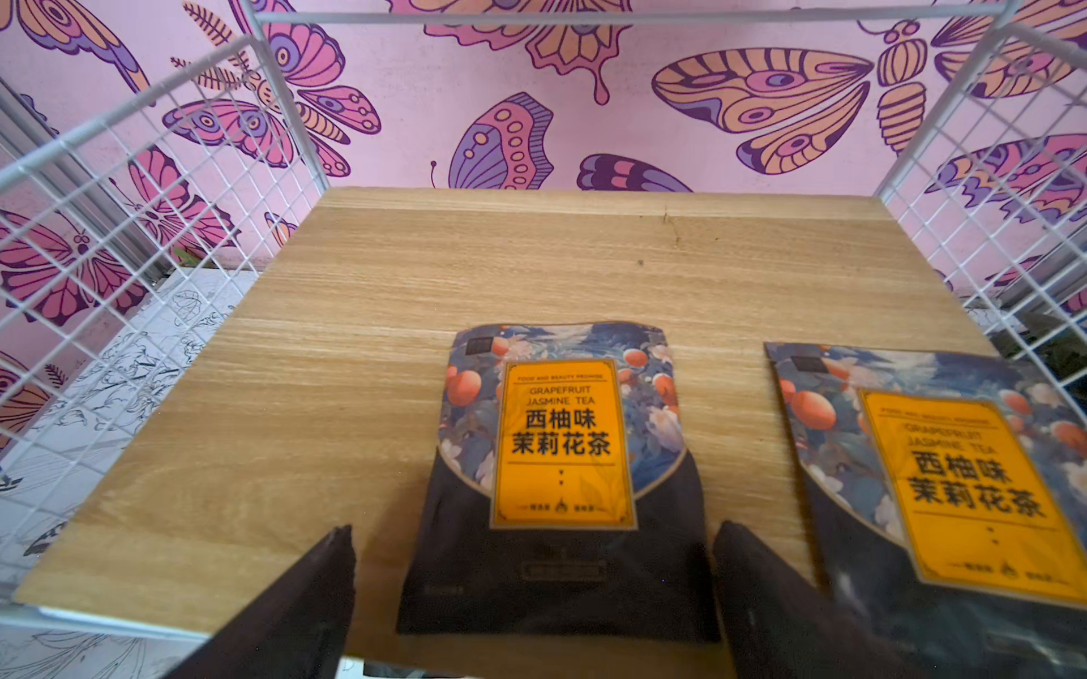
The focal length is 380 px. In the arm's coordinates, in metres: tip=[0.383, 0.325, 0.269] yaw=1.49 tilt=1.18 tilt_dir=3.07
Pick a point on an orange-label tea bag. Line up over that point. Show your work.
Orange-label tea bag: at (561, 439)
Going straight down, the gripper lands at: (536, 550)
Error right in the picture ≈ 0.008 m
Error up in the picture ≈ 0.028 m
Picture right, in the arm's axes = (cos(yaw), sin(yaw)) = (cos(1.49), sin(1.49)) = (0.081, 0.997)
Picture up, in the arm's axes = (-sin(yaw), cos(yaw)) = (-0.997, 0.081)
Move = error right · picture right + error up · picture up = 0.008 · (0.081, 0.997) + 0.028 · (-0.997, 0.081) = (-0.027, 0.010) m
Target = tip + move = (0.383, 0.325) + (-0.027, 0.010) = (0.356, 0.335) m
Distance to move = √((-0.027)² + 0.010²) = 0.029 m
Lined up already (within 0.02 m)? 0.029 ≥ 0.02, so no
